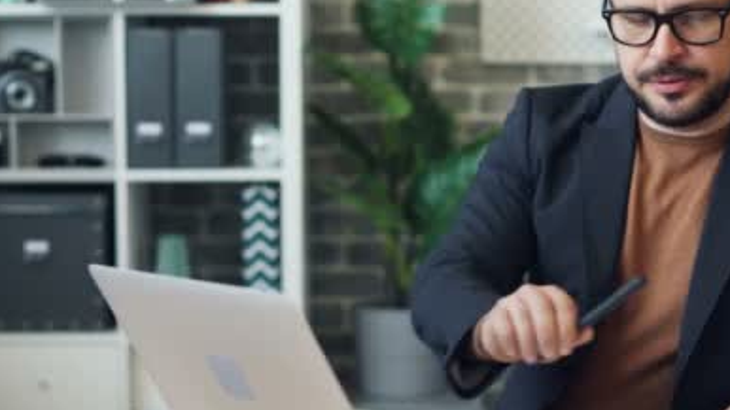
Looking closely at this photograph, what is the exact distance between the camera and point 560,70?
3.89m

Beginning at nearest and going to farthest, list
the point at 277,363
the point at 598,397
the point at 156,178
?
1. the point at 277,363
2. the point at 598,397
3. the point at 156,178

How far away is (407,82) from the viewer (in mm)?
3668

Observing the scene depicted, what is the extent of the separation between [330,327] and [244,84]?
28.6 inches

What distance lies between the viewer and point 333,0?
3.91 metres

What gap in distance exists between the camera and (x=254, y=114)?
3.91 meters

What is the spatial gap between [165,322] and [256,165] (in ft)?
7.28

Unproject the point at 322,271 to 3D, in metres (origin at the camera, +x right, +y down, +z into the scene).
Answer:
(-0.12, 0.19, 3.98)

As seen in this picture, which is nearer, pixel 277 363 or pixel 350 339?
pixel 277 363

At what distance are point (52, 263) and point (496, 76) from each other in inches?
51.3

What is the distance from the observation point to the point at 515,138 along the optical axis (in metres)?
2.06

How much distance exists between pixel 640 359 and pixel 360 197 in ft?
5.81

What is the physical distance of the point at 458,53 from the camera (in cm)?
391

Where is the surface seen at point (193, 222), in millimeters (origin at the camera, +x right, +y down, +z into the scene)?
(-482, 48, 3976)

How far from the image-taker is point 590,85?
2.11m

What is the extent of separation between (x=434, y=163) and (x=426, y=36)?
13.0 inches

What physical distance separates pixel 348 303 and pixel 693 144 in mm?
2073

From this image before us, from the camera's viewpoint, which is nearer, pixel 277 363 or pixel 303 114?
pixel 277 363

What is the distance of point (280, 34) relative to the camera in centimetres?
359

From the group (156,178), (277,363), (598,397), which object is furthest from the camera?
(156,178)

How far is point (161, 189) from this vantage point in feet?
13.0

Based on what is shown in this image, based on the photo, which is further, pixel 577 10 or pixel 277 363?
pixel 577 10

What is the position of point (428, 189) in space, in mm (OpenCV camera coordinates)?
(162, -39, 3586)
